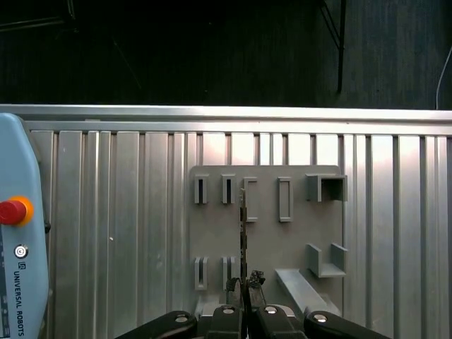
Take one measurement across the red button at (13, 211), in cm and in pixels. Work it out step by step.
Physical size ≈ 2.9 cm
Edges: (13, 200), (13, 224)
Size in the image = 224 - 200 = 24 px
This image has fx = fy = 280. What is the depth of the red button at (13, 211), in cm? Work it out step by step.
Depth = focal length × physical size / size in the image = 280 × 2.9 / 24 = 33.8 cm
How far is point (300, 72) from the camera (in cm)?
123.5
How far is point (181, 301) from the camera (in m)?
0.378
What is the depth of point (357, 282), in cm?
38.4
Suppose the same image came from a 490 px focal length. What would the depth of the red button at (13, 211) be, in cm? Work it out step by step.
Depth = focal length × physical size / size in the image = 490 × 2.9 / 24 = 59.2 cm
